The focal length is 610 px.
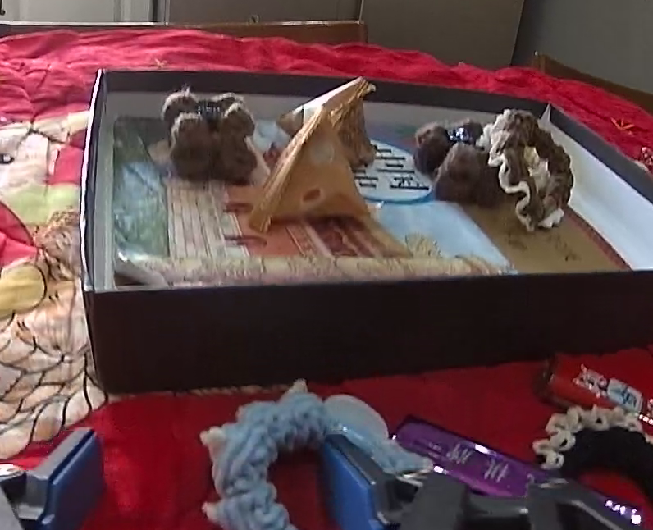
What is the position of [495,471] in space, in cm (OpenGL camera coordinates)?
(5.0, -5.8, -16.5)

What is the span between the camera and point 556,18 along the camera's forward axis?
1.46 meters

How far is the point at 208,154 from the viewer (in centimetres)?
28.6

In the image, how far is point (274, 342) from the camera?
7.33 inches

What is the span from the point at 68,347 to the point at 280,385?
7.4 cm

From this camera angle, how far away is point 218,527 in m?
0.15

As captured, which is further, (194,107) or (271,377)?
(194,107)

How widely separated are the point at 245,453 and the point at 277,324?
46mm

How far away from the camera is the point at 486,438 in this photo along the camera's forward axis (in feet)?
0.64

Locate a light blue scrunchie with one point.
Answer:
(279, 497)

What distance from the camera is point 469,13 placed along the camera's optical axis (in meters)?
1.45

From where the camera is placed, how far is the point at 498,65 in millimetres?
1555

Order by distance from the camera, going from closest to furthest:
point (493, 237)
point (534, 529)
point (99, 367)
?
point (534, 529)
point (99, 367)
point (493, 237)

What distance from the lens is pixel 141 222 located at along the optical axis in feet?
0.83

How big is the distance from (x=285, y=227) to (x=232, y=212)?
26 millimetres

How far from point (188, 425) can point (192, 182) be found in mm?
149

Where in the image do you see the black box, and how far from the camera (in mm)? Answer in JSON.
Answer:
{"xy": [388, 325], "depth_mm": 196}

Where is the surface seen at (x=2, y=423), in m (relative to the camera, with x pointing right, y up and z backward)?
(-0.096, -0.048, -0.161)

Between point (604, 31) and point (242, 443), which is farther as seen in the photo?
point (604, 31)
